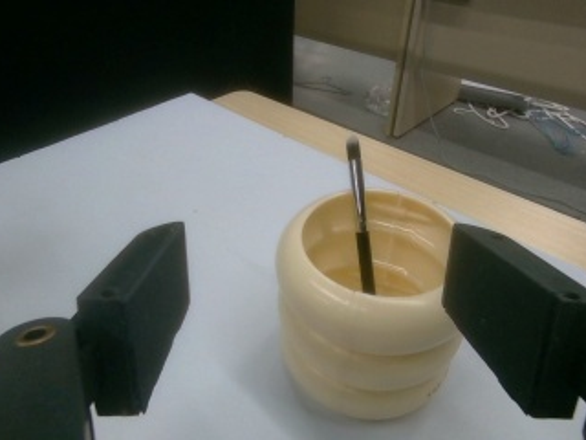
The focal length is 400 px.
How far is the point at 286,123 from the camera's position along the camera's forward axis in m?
0.544

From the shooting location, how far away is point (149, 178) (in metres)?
0.410

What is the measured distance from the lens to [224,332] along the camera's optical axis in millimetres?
268

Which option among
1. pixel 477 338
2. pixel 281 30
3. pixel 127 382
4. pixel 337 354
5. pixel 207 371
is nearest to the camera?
pixel 127 382

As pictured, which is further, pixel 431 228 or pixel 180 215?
pixel 180 215

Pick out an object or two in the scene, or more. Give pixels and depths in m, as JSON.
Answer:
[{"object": "thin black brush", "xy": [361, 220], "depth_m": 0.219}, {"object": "cream ribbed holder", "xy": [367, 303], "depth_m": 0.167}]

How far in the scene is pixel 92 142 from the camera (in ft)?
1.540

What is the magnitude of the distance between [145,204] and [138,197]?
0.67 inches

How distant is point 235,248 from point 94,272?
0.373ft

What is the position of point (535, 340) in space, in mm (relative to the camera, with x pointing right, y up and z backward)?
(43, -21, -72)

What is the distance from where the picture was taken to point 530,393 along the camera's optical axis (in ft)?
0.240

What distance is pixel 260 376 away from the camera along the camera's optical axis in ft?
0.801

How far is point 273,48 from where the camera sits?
119.5 cm

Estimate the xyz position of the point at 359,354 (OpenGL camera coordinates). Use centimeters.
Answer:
(3.0, -6.2, -18.3)

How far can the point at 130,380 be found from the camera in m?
0.068

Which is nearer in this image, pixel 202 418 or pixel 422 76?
pixel 202 418

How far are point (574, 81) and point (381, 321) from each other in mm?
1446

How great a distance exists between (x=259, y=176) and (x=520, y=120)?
1.906 metres
